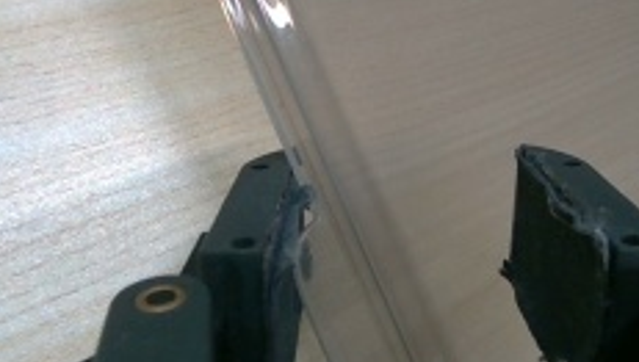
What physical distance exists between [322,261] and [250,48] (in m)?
0.042

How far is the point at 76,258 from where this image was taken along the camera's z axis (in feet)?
0.324

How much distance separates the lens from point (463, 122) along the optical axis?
13.6 cm

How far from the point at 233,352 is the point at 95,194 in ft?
0.150

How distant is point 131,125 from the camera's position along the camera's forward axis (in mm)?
110

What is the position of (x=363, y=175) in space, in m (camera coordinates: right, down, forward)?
(0.008, -0.001, 0.110)

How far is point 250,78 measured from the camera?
11.5 centimetres

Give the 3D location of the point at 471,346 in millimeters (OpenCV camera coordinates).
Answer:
(28, 30, 109)

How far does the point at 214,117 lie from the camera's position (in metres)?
0.117

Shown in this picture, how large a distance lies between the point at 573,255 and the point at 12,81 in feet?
0.304

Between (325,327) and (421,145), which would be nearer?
(325,327)

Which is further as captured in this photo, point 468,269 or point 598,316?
point 468,269

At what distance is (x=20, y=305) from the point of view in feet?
0.306

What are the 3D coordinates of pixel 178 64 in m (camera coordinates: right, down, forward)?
(-0.027, -0.023, 0.118)

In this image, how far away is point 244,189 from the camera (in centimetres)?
8.6

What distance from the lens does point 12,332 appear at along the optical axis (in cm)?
9.2

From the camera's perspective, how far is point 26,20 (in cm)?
10.8

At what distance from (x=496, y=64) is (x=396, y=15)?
0.034 meters

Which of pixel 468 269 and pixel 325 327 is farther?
pixel 468 269

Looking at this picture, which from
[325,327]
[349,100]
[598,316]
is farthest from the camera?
[349,100]

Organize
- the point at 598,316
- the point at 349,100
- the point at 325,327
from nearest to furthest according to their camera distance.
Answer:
the point at 598,316 < the point at 325,327 < the point at 349,100

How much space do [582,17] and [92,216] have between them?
0.155m
